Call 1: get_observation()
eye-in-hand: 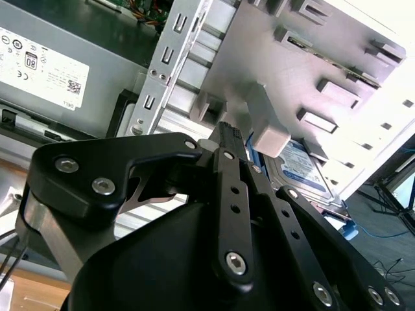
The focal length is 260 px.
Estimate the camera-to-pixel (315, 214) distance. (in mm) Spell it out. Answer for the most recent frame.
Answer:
One hundred eleven millimetres
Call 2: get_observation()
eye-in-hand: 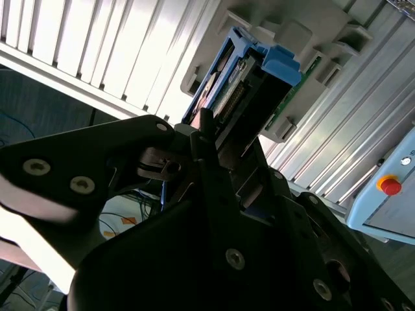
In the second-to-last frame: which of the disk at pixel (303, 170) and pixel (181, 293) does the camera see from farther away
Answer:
The disk at pixel (303, 170)
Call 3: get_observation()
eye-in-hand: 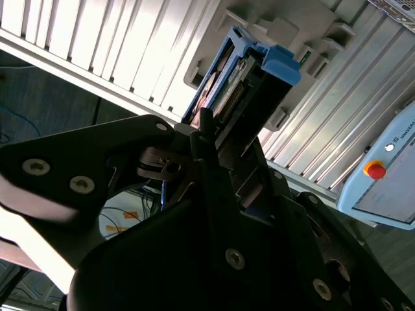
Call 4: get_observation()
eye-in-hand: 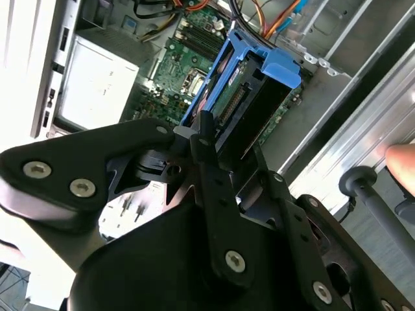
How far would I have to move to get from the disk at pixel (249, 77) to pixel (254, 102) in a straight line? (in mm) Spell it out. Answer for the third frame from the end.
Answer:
Thirteen millimetres
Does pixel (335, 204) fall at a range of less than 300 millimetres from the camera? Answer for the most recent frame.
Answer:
No
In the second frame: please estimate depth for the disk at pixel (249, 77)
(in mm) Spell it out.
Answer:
One hundred twenty-nine millimetres
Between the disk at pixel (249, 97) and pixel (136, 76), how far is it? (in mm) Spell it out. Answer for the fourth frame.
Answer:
Two hundred thirty-four millimetres
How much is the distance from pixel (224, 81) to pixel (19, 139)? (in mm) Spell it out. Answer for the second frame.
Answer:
One thousand six hundred fifty-five millimetres
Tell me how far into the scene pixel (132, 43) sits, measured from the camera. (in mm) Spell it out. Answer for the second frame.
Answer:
Three hundred ninety-five millimetres
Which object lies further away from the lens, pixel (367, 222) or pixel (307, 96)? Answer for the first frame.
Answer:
Pixel (367, 222)
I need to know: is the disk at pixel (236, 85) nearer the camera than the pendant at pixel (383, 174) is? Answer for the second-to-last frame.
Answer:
Yes
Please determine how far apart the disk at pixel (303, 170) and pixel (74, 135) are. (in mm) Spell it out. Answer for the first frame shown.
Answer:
Two hundred fifty-three millimetres
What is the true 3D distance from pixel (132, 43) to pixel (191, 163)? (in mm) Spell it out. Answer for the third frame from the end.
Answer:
Three hundred fifty-five millimetres
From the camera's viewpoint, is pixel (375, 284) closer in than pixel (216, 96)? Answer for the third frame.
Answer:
Yes
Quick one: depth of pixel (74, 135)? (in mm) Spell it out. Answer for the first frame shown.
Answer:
Two hundred eighteen millimetres
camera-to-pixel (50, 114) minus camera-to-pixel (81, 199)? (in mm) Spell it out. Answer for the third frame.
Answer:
One thousand three hundred thirty-two millimetres
